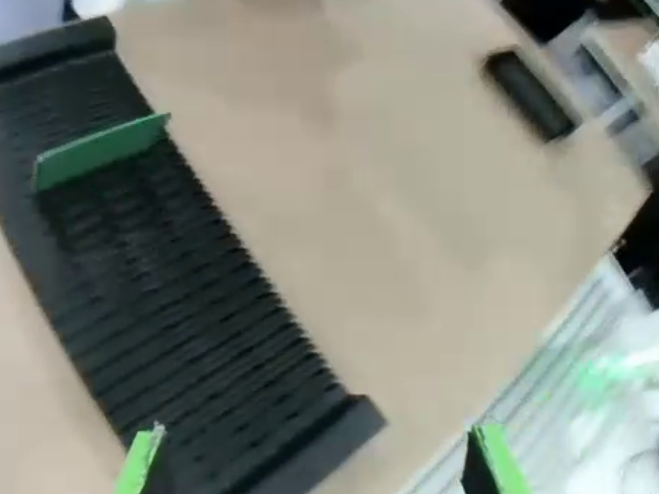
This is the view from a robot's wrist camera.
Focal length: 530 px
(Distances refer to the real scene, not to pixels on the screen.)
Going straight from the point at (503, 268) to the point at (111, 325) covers 45.9 cm.
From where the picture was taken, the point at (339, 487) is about 41.5 cm away.
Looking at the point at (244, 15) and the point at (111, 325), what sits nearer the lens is the point at (111, 325).
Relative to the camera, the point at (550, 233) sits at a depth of 71.1 cm.
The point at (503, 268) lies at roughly 63.0 cm from the camera.
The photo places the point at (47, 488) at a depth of 30.9 cm.
